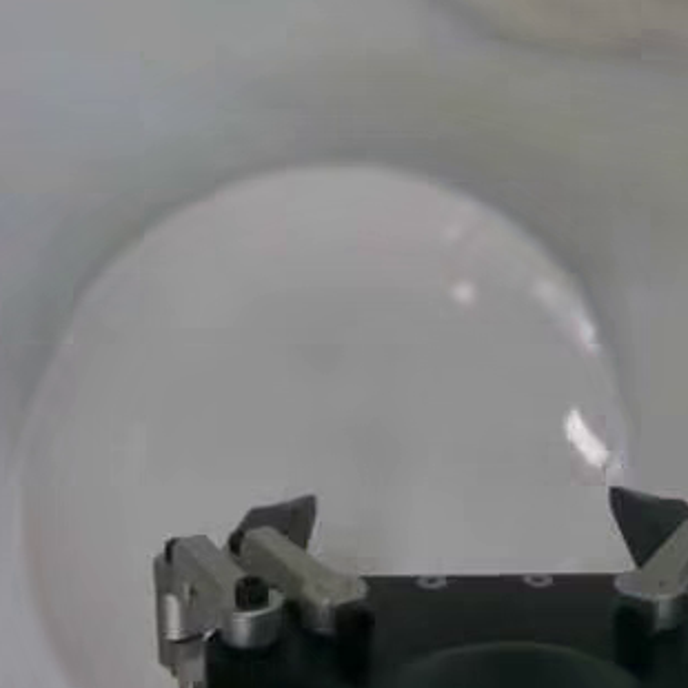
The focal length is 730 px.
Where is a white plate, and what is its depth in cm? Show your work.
Pixel: (331, 345)
Endpoints: (25, 523), (592, 315)
Apparent size = sqrt((592 - 25)^2 + (523 - 315)^2) = 604 px
Actual size: about 29.9 cm
Depth = focal length * actual size / apparent size = 730 * 29.9 / 604 = 36.1 cm
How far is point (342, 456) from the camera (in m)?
0.384
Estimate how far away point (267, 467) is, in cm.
37.0
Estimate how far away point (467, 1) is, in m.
0.410
